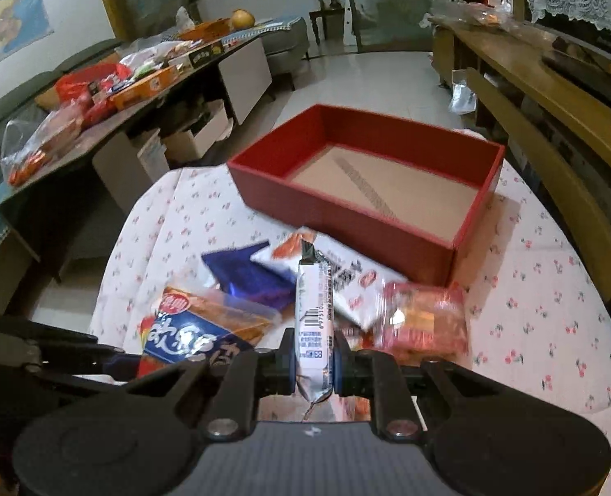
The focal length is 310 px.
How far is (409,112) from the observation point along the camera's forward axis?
1.178 m

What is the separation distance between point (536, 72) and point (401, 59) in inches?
73.37

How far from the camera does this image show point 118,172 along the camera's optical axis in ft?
1.729

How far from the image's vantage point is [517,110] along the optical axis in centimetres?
41.8

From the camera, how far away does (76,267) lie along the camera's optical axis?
921 millimetres

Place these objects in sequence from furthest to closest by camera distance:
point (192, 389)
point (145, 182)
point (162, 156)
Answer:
point (162, 156)
point (145, 182)
point (192, 389)

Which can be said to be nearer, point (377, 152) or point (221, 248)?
point (221, 248)

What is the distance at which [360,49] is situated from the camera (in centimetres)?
218.4

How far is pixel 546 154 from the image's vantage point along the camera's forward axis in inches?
13.11

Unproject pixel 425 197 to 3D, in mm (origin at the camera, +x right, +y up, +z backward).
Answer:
(146, 63, -352)

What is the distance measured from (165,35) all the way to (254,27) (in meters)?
0.710

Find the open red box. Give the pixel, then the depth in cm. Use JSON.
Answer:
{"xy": [350, 210], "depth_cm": 26.7}

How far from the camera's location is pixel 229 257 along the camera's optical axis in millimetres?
311

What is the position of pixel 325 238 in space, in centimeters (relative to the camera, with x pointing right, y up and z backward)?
(2.0, 0.9, -30.4)

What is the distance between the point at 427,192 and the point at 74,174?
25.09 inches

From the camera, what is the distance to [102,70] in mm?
872

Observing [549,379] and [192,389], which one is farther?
[549,379]

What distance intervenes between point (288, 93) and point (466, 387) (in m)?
1.804
